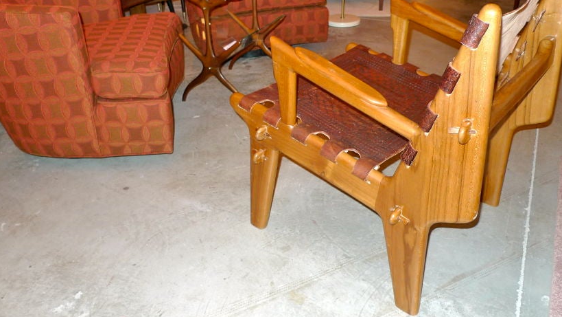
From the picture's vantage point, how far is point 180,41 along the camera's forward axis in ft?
8.61

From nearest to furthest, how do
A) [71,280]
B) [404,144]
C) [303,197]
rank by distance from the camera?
[404,144], [71,280], [303,197]

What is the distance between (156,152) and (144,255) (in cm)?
57

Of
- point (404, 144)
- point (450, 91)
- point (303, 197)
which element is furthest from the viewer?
point (303, 197)

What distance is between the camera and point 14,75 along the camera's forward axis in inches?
72.6

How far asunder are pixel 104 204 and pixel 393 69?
4.05ft

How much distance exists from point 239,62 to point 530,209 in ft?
6.47

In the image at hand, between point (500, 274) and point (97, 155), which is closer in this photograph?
point (500, 274)

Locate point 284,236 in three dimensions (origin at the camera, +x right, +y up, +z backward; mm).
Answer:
(13, -284, -1735)

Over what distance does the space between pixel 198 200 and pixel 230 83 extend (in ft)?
3.28

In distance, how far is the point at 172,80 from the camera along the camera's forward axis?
232cm

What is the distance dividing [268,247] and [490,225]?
837 mm

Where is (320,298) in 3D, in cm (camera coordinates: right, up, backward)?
(13, -44, -150)

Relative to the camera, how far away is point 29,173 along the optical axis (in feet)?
6.85

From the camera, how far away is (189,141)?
7.47ft

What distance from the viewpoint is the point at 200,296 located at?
4.97ft

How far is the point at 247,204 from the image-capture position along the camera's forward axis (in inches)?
73.9

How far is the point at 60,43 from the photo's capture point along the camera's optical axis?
177 cm

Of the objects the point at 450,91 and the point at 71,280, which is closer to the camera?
the point at 450,91

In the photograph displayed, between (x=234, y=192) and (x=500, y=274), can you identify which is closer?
(x=500, y=274)

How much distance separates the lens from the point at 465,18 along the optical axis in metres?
3.89

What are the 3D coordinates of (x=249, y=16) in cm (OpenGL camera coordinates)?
(-21, 94, -308)

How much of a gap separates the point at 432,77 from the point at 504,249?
0.66 meters
